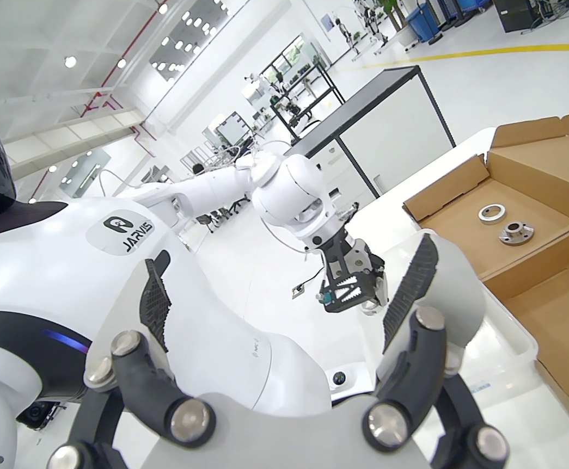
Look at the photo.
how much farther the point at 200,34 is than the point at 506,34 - 246 centimeters
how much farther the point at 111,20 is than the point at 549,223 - 389 centimeters
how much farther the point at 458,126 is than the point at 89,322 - 195 centimeters
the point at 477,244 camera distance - 52 centimeters
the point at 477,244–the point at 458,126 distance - 227 centimeters
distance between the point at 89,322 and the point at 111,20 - 611 centimeters
